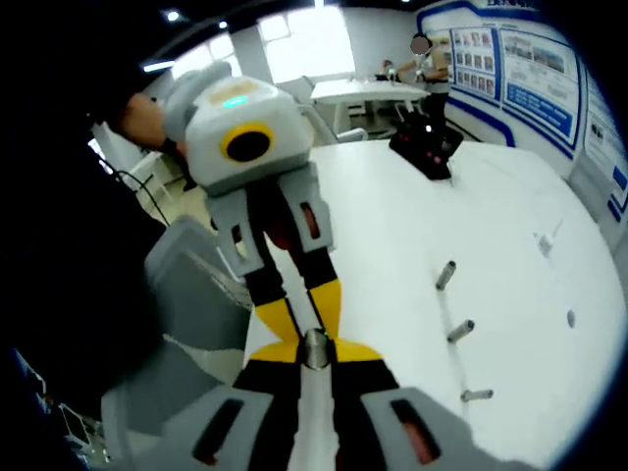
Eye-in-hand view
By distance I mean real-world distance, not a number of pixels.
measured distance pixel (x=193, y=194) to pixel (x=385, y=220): 278.8 cm
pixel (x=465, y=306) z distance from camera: 23.0 cm
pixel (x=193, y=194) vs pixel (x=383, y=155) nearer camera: Pixel (x=383, y=155)
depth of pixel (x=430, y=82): 140.2 cm
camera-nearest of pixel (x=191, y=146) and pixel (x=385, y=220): Pixel (x=191, y=146)
